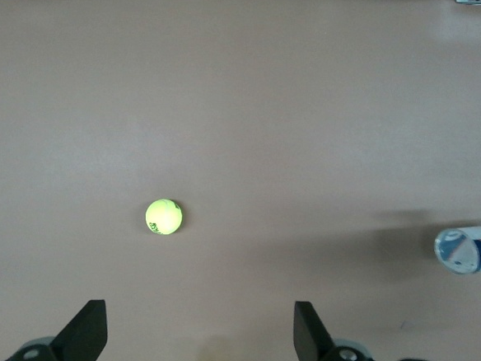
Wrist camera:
the yellow-green tennis ball at (163,213) L/R of the jaws ... Left
approach-axis distance from fingertips to the yellow-green tennis ball at (163,213) ... 428 mm
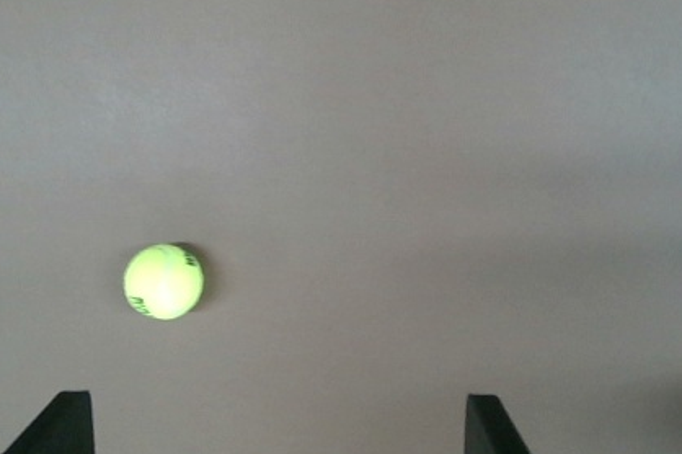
the yellow-green tennis ball L/R of the jaws ... Left
approach-axis distance from fingertips to the yellow-green tennis ball ... 390 mm
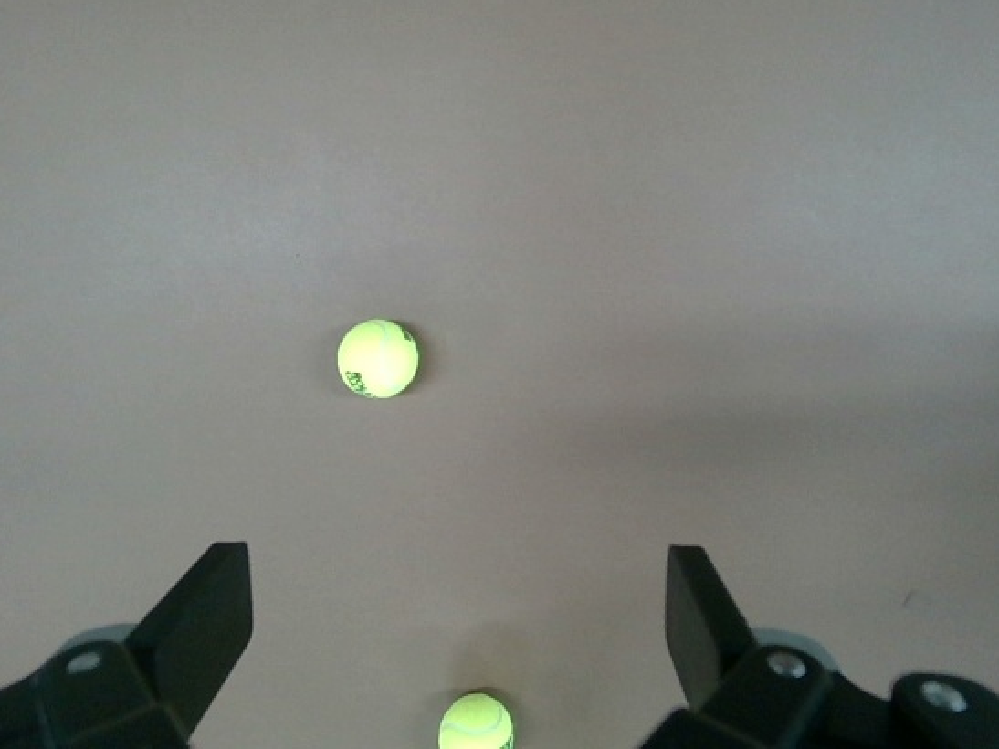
the yellow-green tennis ball at (377,351) L/R of the jaws ... Left
approach-axis distance from fingertips to the yellow-green tennis ball at (377,351) ... 428 mm
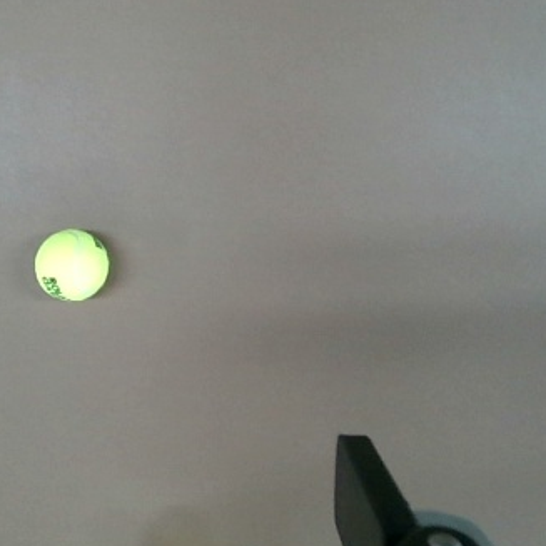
the yellow-green tennis ball at (70,261) L/R of the jaws ... Left
approach-axis distance from fingertips to the yellow-green tennis ball at (70,261) ... 428 mm
